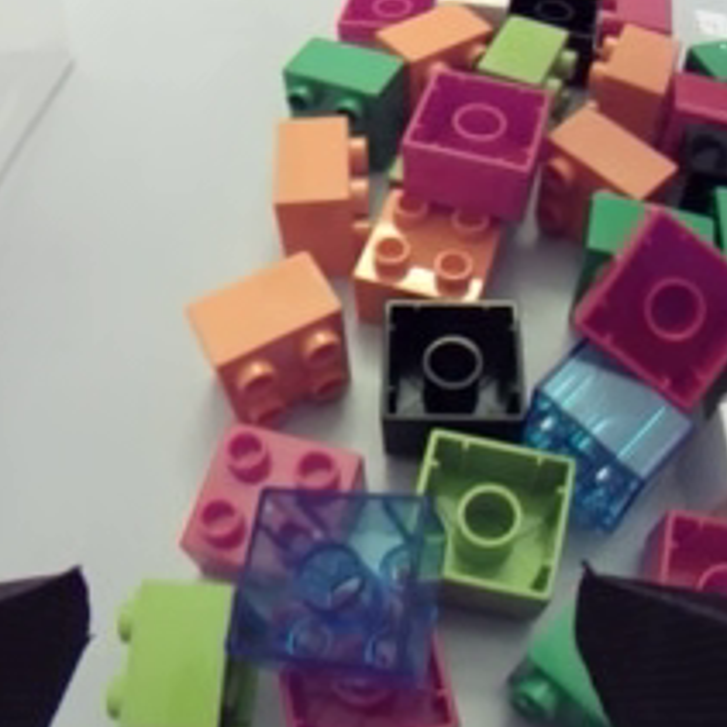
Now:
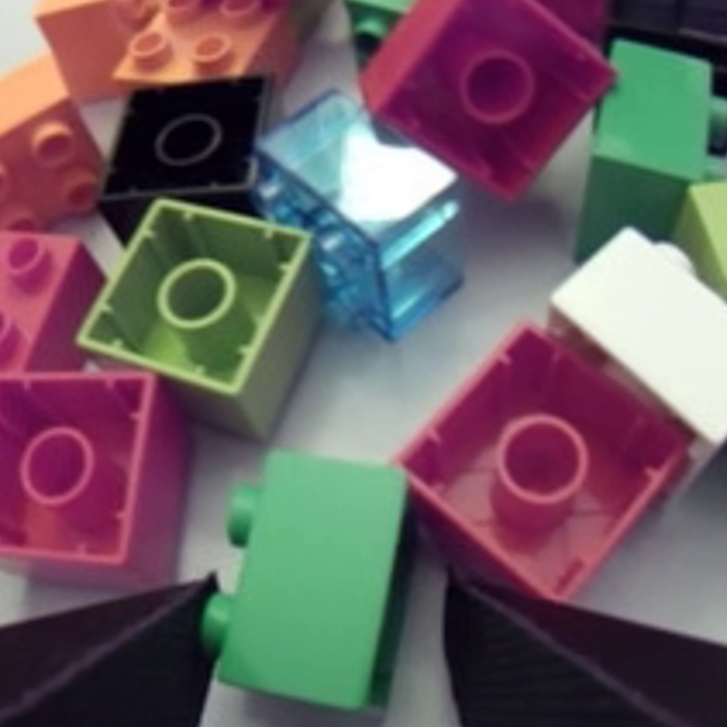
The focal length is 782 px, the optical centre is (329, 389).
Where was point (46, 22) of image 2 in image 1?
[281, 210]
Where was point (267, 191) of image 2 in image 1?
[542, 425]
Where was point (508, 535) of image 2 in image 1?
hidden
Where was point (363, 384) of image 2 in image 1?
hidden
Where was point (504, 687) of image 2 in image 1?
on the gripper
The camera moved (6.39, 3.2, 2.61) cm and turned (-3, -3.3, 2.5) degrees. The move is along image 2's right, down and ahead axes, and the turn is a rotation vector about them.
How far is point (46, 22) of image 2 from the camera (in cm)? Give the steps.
Same point in image 1: (281, 210)
Lens distortion: too large to triangulate
Depth by eye ~ 16.0 cm
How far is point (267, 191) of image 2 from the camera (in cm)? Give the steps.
Same point in image 1: (542, 425)
Lens distortion: small
Without the rotation = (542, 425) rotated by (3, 3.3, -2.5) degrees = (592, 374)
Disparity in x = 592 - 267 = 325 px
Pixels from centre = 592 - 329 = 263 px
Depth = (focal length * move right - pixels from centre * move ahead) / disparity = (782 * 6.39 - 263 * 2.61) / 325 = (4996.98 - 686.43) / 325 = 4310.55 / 325 = 13.3 cm
